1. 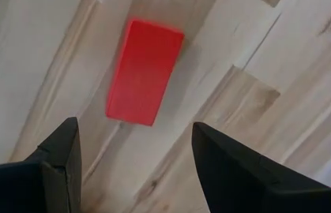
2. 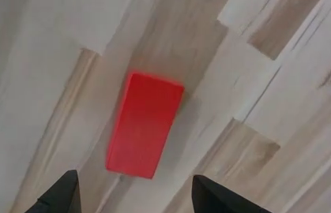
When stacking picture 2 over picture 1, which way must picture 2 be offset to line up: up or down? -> up
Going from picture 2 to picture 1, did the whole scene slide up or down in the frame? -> up
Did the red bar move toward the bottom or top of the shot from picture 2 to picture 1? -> top
